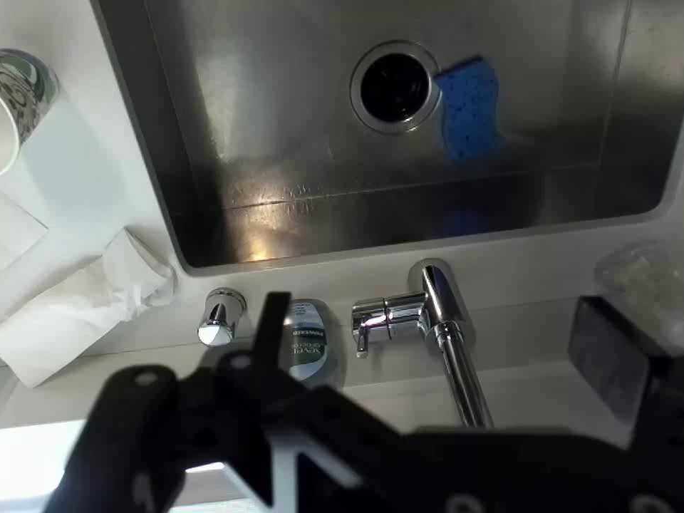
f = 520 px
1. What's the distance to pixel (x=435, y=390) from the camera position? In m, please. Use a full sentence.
The depth of pixel (x=435, y=390) is 0.582 m.
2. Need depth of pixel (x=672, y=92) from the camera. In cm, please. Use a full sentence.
From the viewpoint of this photo, pixel (x=672, y=92) is 60.3 cm away.
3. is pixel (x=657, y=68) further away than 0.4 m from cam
Yep
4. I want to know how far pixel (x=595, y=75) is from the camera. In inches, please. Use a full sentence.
From the lens, pixel (x=595, y=75) is about 26.1 in away.
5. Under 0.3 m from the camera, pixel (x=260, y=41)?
Nope
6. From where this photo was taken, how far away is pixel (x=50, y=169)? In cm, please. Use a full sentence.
In camera coordinates, pixel (x=50, y=169) has a depth of 51.5 cm.
